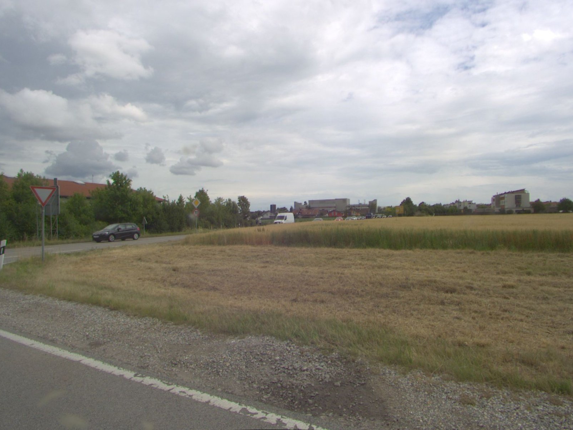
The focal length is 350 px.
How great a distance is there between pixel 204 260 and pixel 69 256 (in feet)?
19.3

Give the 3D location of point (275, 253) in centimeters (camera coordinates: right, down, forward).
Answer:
(-52, 169, 1583)

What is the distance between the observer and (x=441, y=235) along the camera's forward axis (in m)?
17.0

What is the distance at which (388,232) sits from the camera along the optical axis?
18466 mm

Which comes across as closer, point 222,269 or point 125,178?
point 222,269

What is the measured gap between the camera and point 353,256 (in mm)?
14022

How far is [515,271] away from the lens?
10330 mm

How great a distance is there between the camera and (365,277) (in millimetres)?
9365

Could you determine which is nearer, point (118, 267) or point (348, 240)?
point (118, 267)

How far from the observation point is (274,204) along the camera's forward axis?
2764 inches

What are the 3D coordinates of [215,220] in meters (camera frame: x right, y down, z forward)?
(-12.72, 0.88, 62.36)

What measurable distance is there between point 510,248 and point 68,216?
39.5 m

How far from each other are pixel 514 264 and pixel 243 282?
884cm

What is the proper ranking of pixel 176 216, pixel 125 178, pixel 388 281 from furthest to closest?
1. pixel 176 216
2. pixel 125 178
3. pixel 388 281

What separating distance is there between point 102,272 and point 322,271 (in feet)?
22.3

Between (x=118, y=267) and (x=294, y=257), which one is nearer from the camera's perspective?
(x=118, y=267)

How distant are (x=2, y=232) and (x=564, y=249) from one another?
133 feet

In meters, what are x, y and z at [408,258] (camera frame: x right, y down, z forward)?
(4.57, 1.57, 13.39)

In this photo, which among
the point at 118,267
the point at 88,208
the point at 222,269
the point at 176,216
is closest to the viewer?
the point at 222,269

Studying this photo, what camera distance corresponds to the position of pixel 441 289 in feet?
26.3

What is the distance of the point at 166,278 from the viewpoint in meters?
9.05

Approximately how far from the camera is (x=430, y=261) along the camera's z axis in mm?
12477

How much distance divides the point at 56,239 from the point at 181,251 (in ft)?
62.5
